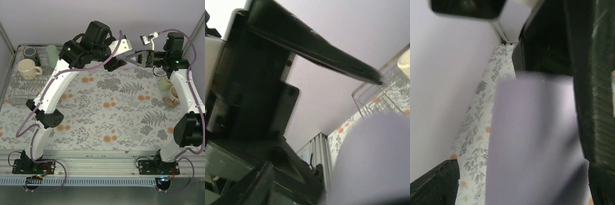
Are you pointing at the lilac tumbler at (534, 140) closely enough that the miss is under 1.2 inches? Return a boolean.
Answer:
True
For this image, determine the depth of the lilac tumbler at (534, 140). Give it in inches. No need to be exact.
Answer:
4
